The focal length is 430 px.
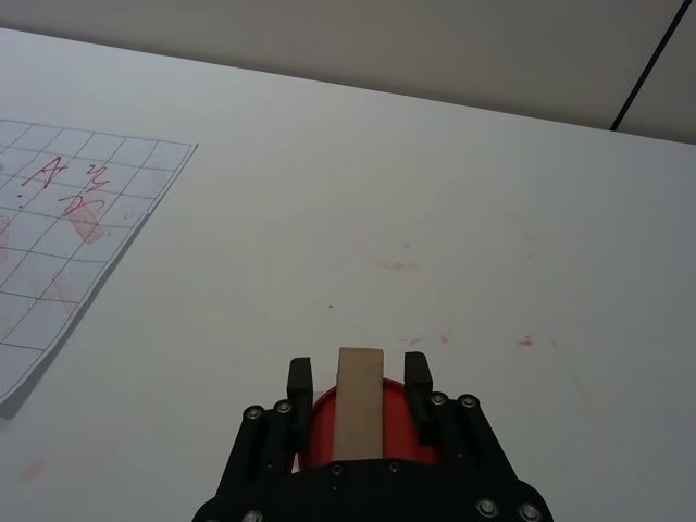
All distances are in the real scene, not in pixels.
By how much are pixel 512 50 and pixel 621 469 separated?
308 millimetres

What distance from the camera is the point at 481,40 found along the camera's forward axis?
34.6 centimetres

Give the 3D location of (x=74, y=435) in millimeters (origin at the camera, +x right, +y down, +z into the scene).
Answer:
(-131, 83, 202)

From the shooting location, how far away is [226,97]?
36.6 centimetres

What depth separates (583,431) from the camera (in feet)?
0.703

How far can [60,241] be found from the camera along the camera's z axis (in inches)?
10.66

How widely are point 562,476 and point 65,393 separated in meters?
0.247

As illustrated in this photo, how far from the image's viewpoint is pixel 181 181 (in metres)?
0.306

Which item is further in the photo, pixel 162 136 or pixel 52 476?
pixel 162 136

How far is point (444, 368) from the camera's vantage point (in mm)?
231

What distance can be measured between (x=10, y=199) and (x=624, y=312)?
408mm

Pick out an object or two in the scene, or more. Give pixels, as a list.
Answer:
- stamp (359, 411)

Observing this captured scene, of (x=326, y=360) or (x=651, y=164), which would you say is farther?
(x=651, y=164)

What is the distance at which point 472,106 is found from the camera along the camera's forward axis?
1.273ft

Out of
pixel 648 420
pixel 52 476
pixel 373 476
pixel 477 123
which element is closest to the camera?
pixel 373 476

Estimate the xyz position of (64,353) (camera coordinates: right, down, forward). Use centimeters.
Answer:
(-15.2, 5.0, 22.6)

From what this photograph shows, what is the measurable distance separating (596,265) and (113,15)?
0.460 m

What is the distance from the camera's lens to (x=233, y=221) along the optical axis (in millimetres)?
287
